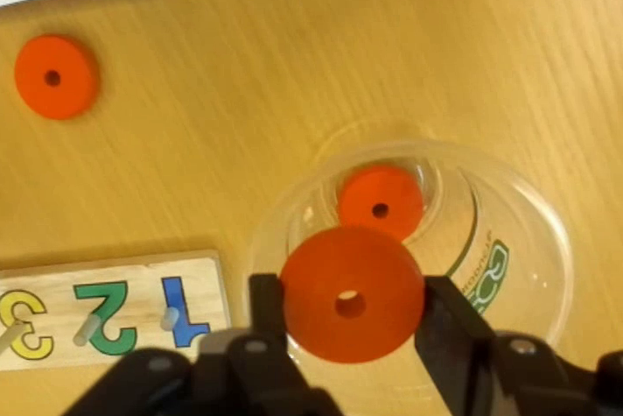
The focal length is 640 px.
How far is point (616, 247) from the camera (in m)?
0.29
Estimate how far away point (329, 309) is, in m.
0.16
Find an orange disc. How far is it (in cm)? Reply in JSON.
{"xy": [351, 276], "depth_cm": 16.3}
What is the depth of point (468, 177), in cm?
28.5
